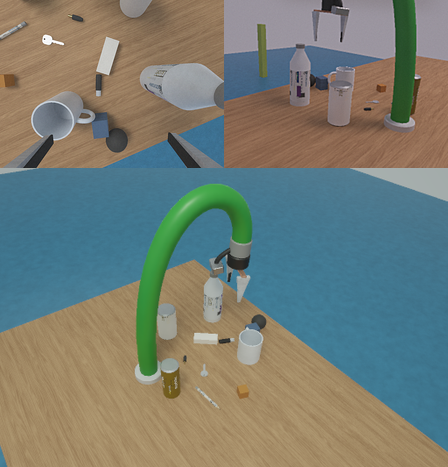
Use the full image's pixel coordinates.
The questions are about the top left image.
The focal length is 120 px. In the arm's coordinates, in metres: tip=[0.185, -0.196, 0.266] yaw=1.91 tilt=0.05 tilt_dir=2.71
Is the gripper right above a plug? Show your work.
Plug: at (98, 84)
Spot straight below the gripper: (107, 91)
Error right in the picture ≈ -0.023 m
Error up in the picture ≈ 0.020 m
Picture right, in the arm's axes = (cos(yaw), sin(yaw)) = (cos(1.91), sin(1.91)) = (-0.333, 0.943)
Picture up, in the arm's axes = (-sin(yaw), cos(yaw)) = (-0.943, -0.333)
Move = error right * picture right + error up * picture up = -0.023 * (-0.333, 0.943) + 0.020 * (-0.943, -0.333) = (-0.011, -0.028) m
New position = tip + move = (0.185, -0.196) + (-0.011, -0.028) = (0.174, -0.224) m
Distance to move = sqrt((-0.011)^2 + (-0.028)^2) = 0.030 m
Lined up (within 0.02 m)? 0.030 >= 0.02, so no
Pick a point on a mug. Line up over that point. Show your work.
Mug: at (59, 115)
Spot straight below the gripper: (107, 91)
Error right in the picture ≈ -0.128 m
Error up in the picture ≈ -0.062 m
Picture right, in the arm's axes = (cos(yaw), sin(yaw)) = (cos(1.91), sin(1.91)) = (-0.333, 0.943)
Picture up, in the arm's axes = (-sin(yaw), cos(yaw)) = (-0.943, -0.333)
Move = error right * picture right + error up * picture up = -0.128 * (-0.333, 0.943) + (-0.062) * (-0.943, -0.333) = (0.101, -0.100) m
New position = tip + move = (0.185, -0.196) + (0.101, -0.100) = (0.286, -0.296) m
Distance to move = sqrt(0.101^2 + (-0.100)^2) = 0.142 m
Already lined up (within 0.02 m)? 0.142 >= 0.02, so no
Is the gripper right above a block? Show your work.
Block: at (100, 125)
Spot straight below the gripper: (107, 91)
Error right in the picture ≈ -0.019 m
Error up in the picture ≈ -0.071 m
Picture right, in the arm's axes = (cos(yaw), sin(yaw)) = (cos(1.91), sin(1.91)) = (-0.333, 0.943)
Picture up, in the arm's axes = (-sin(yaw), cos(yaw)) = (-0.943, -0.333)
Move = error right * picture right + error up * picture up = -0.019 * (-0.333, 0.943) + (-0.071) * (-0.943, -0.333) = (0.073, 0.006) m
New position = tip + move = (0.185, -0.196) + (0.073, 0.006) = (0.258, -0.190) m
Distance to move = sqrt(0.073^2 + 0.006^2) = 0.073 m
Lined up (within 0.02 m)? 0.073 >= 0.02, so no
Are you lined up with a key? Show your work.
Key: at (50, 40)
Spot straight below the gripper: (107, 91)
Error right in the picture ≈ -0.137 m
Error up in the picture ≈ 0.129 m
Picture right, in the arm's axes = (cos(yaw), sin(yaw)) = (cos(1.91), sin(1.91)) = (-0.333, 0.943)
Picture up, in the arm's axes = (-sin(yaw), cos(yaw)) = (-0.943, -0.333)
Move = error right * picture right + error up * picture up = -0.137 * (-0.333, 0.943) + 0.129 * (-0.943, -0.333) = (-0.076, -0.172) m
New position = tip + move = (0.185, -0.196) + (-0.076, -0.172) = (0.109, -0.368) m
Distance to move = sqrt((-0.076)^2 + (-0.172)^2) = 0.188 m
Lined up (within 0.02 m)? 0.188 >= 0.02, so no
